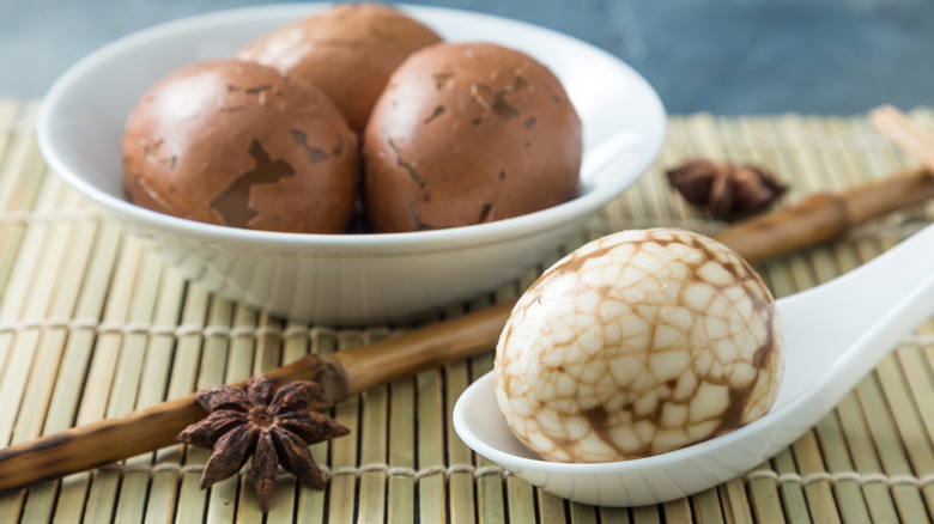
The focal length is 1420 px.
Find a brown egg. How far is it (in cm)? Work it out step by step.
Location: (241, 151)
Opposite edges: (128, 127), (353, 175)
Apparent span = √((353 - 128)² + (175 - 127)²) = 230 px
Physical span ≈ 4.6 cm
Depth = focal length · physical span / apparent span = 1420 · 4.6 / 230 = 28.4 cm
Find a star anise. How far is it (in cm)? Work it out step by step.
Location: (261, 433)
Opposite edges: (181, 432), (349, 432)
Apparent span = 349 - 181 = 168 px
Physical span ≈ 3.1 cm
Depth = focal length · physical span / apparent span = 1420 · 3.1 / 168 = 26.2 cm
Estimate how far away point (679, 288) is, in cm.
24.1
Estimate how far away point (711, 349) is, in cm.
23.8
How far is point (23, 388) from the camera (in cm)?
28.4
